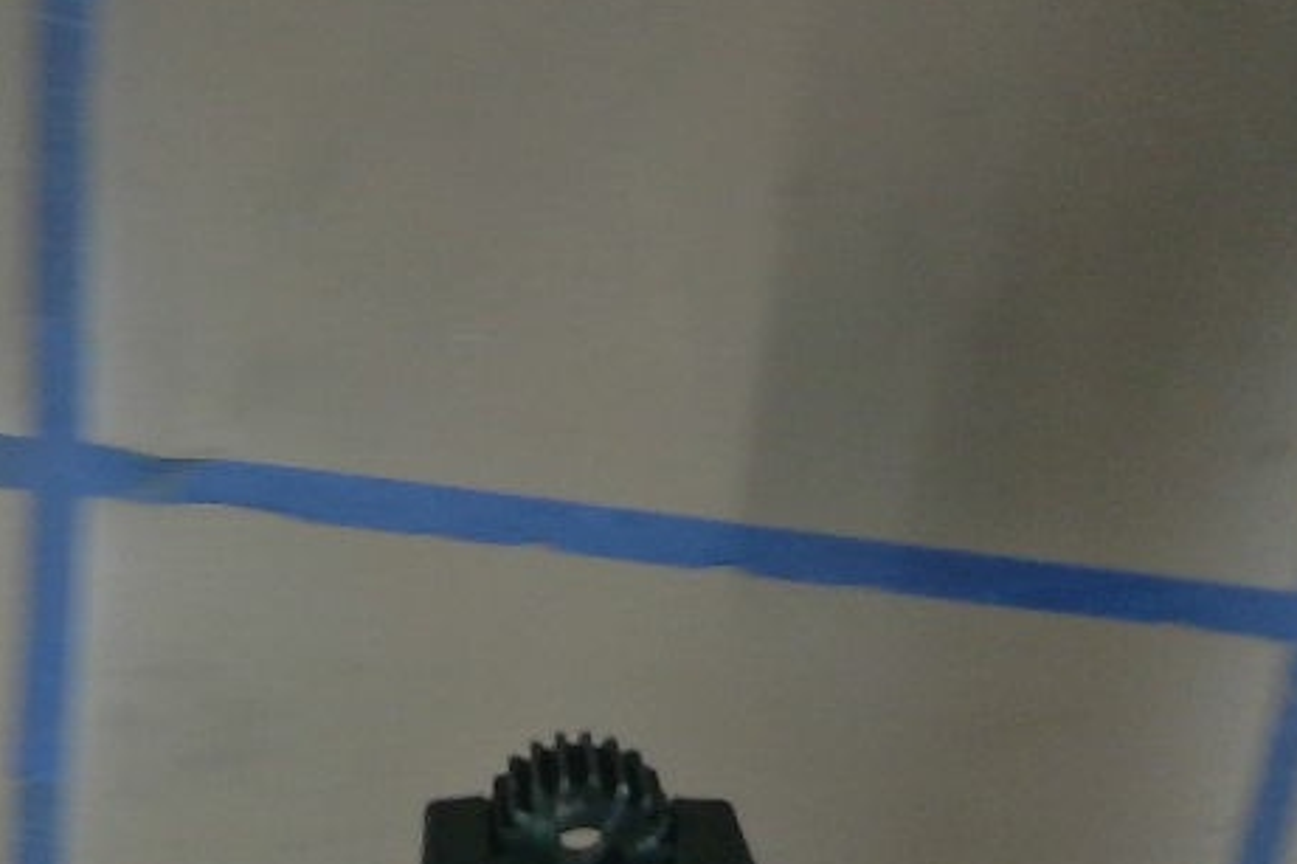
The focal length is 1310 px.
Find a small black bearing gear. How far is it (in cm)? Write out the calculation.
Position in the image: (578, 806)
Endpoints: (495, 844), (669, 833)
Span in pixels = √((669 − 495)² + (844 − 833)²) = 174 px
Physical span ≈ 1.9 cm
Depth = focal length × physical span ÷ span in pixels = 1310 × 1.9 ÷ 174 = 14.3 cm
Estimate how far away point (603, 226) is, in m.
0.229
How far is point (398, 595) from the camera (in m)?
0.243
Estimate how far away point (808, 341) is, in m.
0.234
